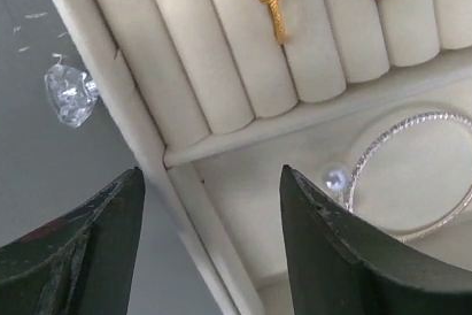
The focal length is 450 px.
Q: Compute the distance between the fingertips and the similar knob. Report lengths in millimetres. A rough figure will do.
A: 53 mm
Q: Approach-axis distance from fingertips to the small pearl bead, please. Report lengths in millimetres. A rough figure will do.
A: 7 mm
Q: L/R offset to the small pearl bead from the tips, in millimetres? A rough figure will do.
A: right by 44 mm
